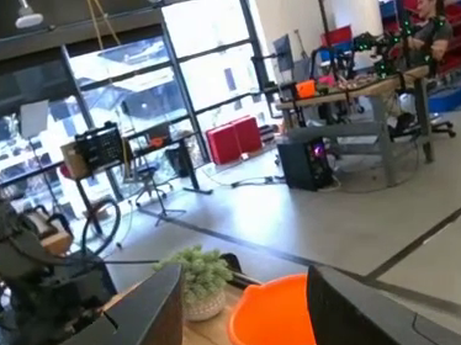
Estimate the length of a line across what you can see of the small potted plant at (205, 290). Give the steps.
Actual span ≈ 13.8 cm
Opposite edges: (182, 251), (219, 312)
Span in pixels = √((219 − 182)² + (312 − 251)²) = 71 px
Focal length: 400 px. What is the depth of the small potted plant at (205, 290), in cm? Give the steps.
Distance = focal length × actual span ÷ span in pixels = 400 × 13.8 ÷ 71 = 77.7 cm
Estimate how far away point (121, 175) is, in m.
4.80
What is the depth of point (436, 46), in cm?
354.9
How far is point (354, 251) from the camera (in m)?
2.61
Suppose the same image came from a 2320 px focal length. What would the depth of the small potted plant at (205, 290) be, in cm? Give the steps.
Distance = focal length × actual span ÷ span in pixels = 2320 × 13.8 ÷ 71 = 450.9 cm
